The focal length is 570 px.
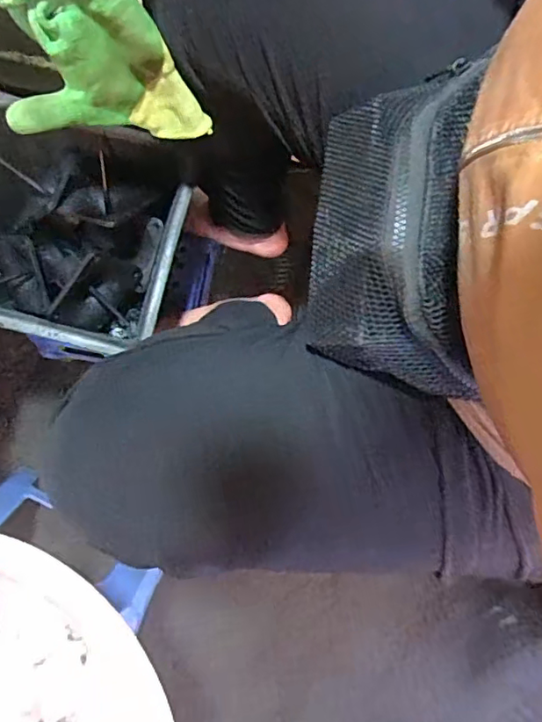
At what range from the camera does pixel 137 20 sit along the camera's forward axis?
1.185ft

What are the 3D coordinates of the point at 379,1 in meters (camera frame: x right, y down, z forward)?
(0.075, -0.248, 0.367)

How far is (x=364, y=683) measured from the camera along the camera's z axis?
1.09 metres

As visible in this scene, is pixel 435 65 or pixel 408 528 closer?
pixel 408 528

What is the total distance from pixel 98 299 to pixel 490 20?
0.46 metres

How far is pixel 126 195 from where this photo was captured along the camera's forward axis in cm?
65.6

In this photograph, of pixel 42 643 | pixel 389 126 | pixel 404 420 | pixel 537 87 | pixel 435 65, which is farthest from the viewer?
pixel 42 643

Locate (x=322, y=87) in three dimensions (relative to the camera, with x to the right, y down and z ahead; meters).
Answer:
(0.040, -0.209, 0.412)

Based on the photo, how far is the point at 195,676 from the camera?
105.7 cm

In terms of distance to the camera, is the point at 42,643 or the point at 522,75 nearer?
the point at 522,75

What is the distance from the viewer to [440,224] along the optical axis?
0.975 ft

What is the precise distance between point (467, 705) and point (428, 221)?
1051 millimetres

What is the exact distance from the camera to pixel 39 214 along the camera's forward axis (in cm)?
58.3

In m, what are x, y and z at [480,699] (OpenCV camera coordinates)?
(0.348, 0.561, 1.092)

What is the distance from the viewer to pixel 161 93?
0.43m

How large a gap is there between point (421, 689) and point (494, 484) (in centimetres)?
88.0

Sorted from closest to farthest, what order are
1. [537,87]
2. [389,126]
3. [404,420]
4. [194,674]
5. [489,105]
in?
1. [537,87]
2. [489,105]
3. [389,126]
4. [404,420]
5. [194,674]

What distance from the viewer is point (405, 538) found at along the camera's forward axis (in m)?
0.37

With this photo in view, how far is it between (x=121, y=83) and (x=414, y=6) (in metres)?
0.22

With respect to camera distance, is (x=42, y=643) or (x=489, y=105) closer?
(x=489, y=105)

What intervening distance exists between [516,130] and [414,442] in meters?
0.20

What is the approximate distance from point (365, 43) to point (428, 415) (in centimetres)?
26.5

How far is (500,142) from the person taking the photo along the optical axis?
0.23 m
